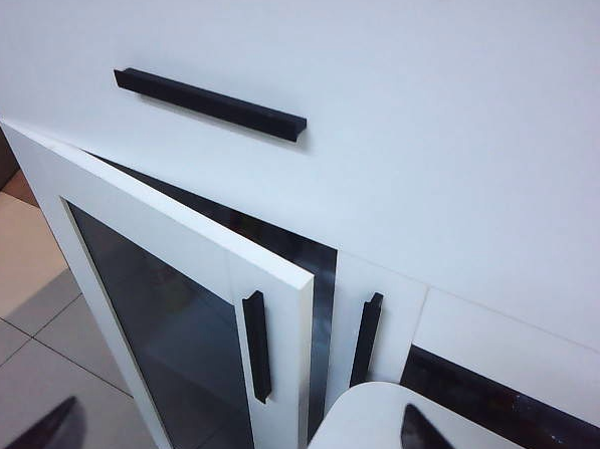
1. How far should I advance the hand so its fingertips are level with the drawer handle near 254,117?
8.4 inches or so.
